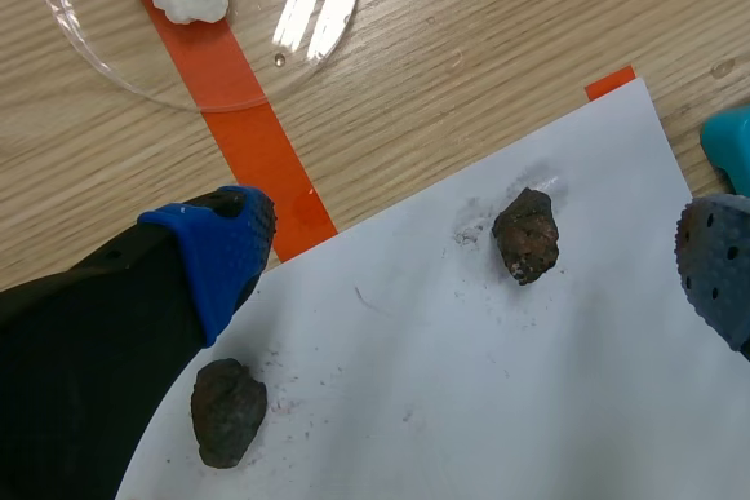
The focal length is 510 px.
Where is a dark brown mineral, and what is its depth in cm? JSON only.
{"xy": [227, 402], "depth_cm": 14.1}
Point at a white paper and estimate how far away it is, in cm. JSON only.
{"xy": [429, 380], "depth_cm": 16.5}
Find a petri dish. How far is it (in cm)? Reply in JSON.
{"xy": [291, 8], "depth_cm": 16.0}
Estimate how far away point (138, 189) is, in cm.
15.3
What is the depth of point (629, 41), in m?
0.175
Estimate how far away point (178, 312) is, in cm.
8.5
